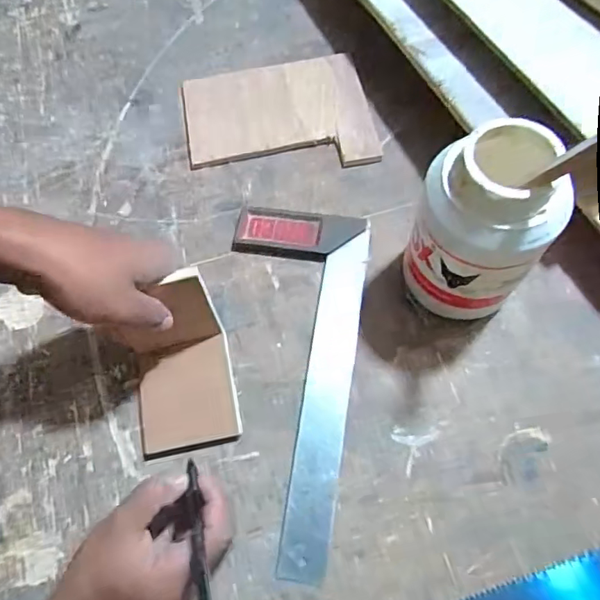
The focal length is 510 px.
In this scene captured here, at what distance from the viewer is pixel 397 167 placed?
20.23 inches

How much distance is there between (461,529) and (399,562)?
0.170ft

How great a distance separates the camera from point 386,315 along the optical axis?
449mm

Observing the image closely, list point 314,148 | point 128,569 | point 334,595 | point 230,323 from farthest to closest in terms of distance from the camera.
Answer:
point 314,148, point 230,323, point 334,595, point 128,569

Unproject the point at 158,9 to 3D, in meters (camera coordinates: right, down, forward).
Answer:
(-0.175, -0.361, 0.638)

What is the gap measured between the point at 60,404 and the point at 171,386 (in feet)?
0.317

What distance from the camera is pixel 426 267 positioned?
1.290 ft

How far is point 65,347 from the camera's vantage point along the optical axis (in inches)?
17.90

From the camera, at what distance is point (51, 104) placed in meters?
0.571

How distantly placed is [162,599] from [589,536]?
0.299 meters

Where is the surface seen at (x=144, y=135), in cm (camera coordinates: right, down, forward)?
(-16.7, -17.6, 54.9)

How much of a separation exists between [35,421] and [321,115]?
39.3 centimetres

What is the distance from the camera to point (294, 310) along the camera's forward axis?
45.5 centimetres

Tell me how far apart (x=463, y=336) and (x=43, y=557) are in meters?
0.373

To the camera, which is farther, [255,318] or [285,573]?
[255,318]

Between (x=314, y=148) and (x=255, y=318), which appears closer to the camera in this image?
(x=255, y=318)

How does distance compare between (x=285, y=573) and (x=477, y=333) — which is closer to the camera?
(x=285, y=573)

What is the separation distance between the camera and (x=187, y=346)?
1.444 feet

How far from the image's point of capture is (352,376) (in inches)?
17.04

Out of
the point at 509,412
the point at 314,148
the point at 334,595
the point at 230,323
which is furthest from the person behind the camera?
the point at 314,148

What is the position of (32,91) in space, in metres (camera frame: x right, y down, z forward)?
(-0.303, -0.236, 0.581)

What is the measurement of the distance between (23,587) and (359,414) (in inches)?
11.10

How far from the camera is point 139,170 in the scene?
1.742 ft
